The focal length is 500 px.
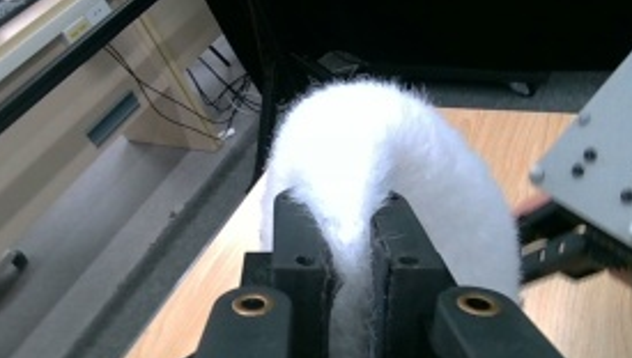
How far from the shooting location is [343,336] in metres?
0.089

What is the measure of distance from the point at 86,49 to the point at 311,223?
113.8cm

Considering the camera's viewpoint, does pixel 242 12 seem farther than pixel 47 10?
Yes

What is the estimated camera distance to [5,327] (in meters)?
1.512

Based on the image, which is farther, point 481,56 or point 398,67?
point 398,67

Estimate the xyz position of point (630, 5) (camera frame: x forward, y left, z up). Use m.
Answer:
(1.264, -0.759, 0.419)

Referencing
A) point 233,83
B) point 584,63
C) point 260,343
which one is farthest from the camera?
point 233,83

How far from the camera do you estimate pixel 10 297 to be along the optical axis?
1.619 metres

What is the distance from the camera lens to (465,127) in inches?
25.08

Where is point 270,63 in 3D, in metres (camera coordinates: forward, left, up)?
(1.554, 0.145, 0.360)

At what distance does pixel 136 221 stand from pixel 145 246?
0.148 meters

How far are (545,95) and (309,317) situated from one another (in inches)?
62.13

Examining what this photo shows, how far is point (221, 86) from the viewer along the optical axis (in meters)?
2.155

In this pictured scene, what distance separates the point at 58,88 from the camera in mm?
1348

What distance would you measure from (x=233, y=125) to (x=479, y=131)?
139.9cm

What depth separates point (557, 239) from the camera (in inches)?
9.95

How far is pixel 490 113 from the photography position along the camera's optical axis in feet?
2.102

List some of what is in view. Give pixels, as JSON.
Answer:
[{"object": "white hat", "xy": [384, 152]}]
